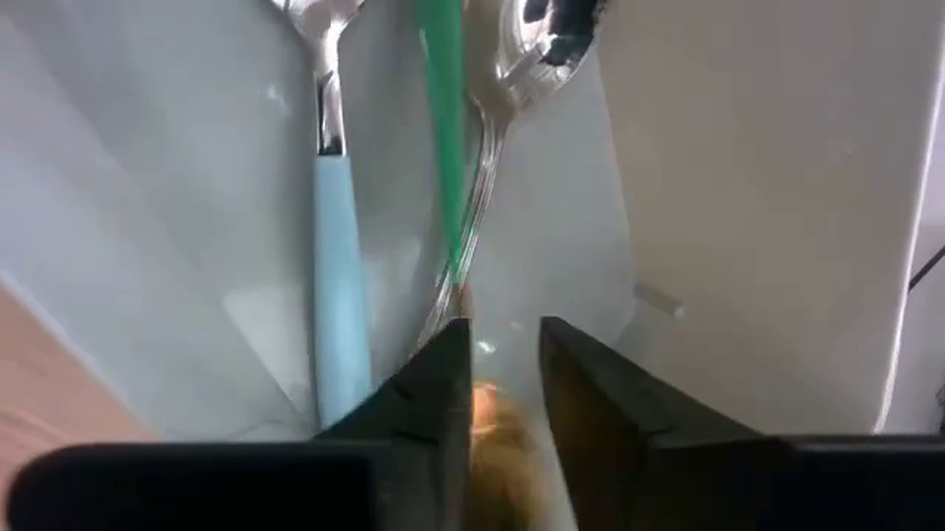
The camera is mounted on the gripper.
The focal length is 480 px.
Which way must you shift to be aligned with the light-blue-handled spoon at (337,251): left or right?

left

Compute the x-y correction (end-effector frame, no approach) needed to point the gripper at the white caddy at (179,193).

8 centimeters left, 3 centimeters up

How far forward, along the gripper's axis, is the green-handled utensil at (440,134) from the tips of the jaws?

4 centimeters

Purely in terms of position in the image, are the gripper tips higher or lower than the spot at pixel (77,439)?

higher

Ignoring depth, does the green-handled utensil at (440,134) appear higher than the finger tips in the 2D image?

yes

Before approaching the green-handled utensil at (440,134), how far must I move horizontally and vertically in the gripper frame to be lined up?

2 centimeters left, 4 centimeters up

